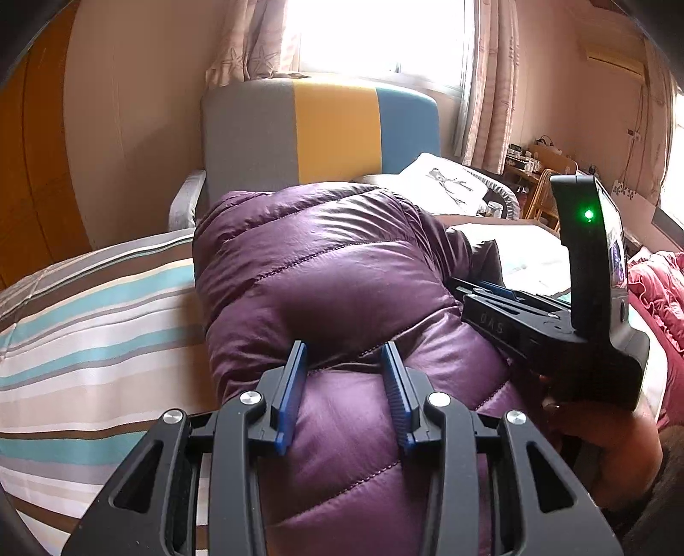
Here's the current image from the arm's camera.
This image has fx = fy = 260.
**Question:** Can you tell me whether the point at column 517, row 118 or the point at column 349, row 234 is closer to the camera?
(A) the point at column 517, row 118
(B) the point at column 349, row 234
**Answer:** B

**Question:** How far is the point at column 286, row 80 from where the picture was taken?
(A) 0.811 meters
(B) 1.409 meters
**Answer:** A

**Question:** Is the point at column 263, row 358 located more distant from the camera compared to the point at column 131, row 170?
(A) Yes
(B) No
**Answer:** B

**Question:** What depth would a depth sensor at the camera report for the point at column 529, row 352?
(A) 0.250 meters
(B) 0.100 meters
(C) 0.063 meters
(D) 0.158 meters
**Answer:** B

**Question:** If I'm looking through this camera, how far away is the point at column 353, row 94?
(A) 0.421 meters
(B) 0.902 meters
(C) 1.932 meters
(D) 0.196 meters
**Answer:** B

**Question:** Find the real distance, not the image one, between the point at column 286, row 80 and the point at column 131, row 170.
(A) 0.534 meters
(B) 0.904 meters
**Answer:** B

